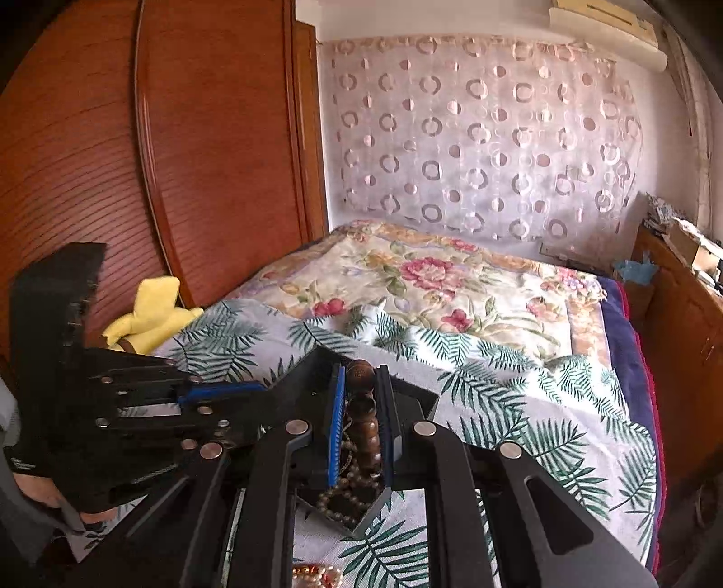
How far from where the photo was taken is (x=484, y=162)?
1.546 metres

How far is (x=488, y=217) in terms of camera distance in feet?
5.715

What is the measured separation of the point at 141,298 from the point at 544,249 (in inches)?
85.30

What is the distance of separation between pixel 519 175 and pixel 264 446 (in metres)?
1.978

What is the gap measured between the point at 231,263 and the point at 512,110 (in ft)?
6.028

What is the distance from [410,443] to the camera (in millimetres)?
76

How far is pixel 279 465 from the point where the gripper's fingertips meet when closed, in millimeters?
71

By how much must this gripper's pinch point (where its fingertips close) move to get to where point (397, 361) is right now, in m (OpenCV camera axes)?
(0.042, 0.029, 0.188)

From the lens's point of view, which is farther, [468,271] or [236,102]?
[468,271]

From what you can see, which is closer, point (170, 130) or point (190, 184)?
point (170, 130)

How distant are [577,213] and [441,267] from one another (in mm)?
1238

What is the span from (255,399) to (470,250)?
124.0cm

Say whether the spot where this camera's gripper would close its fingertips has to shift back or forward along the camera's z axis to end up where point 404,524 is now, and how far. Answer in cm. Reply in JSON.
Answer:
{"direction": "forward", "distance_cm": 3.8}

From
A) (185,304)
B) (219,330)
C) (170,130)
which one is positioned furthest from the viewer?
(185,304)

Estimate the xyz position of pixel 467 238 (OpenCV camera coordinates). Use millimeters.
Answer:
(783, -492, 1904)

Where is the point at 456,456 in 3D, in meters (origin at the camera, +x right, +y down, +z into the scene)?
(0.026, 0.042, 0.065)

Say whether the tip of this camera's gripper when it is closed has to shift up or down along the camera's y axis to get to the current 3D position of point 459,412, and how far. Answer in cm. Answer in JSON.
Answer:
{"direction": "down", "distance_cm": 7.2}

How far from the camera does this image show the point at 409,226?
6.825ft

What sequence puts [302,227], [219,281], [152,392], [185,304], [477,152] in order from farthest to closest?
[477,152] > [302,227] > [219,281] > [185,304] > [152,392]

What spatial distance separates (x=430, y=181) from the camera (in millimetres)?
1809

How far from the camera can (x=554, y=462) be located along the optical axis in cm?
18.4

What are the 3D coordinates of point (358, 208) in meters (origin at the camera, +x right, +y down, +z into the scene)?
(-0.020, -0.795, 2.196)

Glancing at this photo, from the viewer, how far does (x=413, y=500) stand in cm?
18.5

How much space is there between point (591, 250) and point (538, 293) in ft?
3.642

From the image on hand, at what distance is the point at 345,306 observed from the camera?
88.4cm

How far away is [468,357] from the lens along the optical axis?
2.162ft
